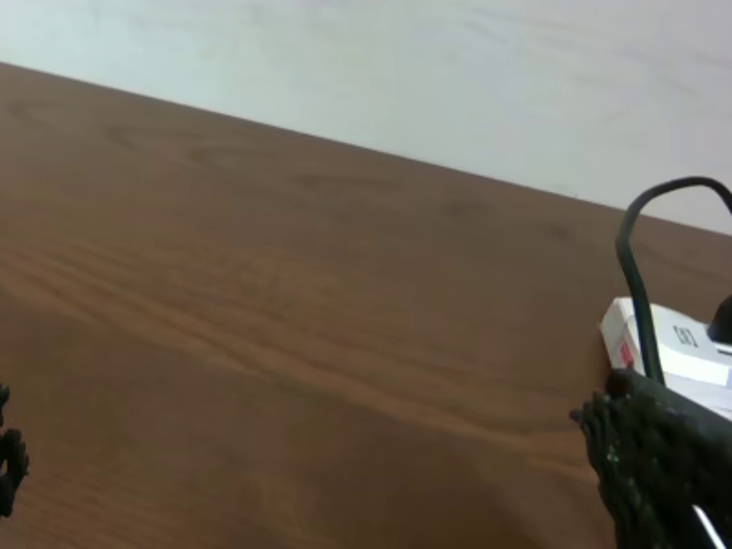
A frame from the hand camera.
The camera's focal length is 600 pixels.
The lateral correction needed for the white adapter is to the right.
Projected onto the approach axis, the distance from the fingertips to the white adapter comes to 0.175 m.
